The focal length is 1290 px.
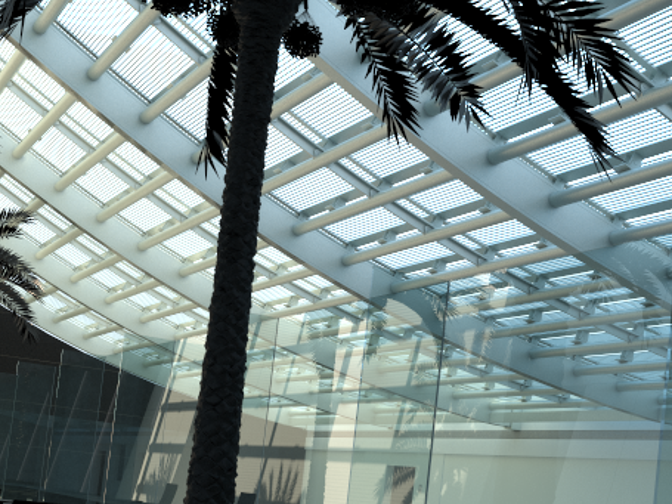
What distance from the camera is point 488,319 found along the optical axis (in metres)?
7.26

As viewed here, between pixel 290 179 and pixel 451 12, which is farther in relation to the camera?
pixel 290 179

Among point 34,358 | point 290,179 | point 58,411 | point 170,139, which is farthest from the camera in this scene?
point 34,358

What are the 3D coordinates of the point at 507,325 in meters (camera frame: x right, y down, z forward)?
(0.94, 0.41, 7.05)

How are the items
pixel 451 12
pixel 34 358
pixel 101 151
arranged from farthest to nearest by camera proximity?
pixel 34 358, pixel 101 151, pixel 451 12

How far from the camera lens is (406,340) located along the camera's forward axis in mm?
7615

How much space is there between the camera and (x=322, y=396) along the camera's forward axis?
30.3ft

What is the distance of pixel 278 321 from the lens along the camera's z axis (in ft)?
33.9

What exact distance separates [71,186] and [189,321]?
6871 millimetres

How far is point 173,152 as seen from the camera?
2002 cm

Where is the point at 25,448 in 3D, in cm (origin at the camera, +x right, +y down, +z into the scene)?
(-425, 271, 1777)

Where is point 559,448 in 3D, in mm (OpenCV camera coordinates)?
(1120, 983, 6355)

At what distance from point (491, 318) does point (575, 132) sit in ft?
22.1

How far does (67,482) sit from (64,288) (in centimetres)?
1664

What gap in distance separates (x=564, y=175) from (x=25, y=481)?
8385 mm

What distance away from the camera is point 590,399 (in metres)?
6.19

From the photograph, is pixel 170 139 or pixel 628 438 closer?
pixel 628 438

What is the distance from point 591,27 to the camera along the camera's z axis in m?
8.65

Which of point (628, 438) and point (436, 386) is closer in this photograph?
point (628, 438)

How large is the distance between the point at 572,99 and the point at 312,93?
7366mm

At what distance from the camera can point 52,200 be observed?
2535 centimetres

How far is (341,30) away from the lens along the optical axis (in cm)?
1457

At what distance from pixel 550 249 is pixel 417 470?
31.9 feet
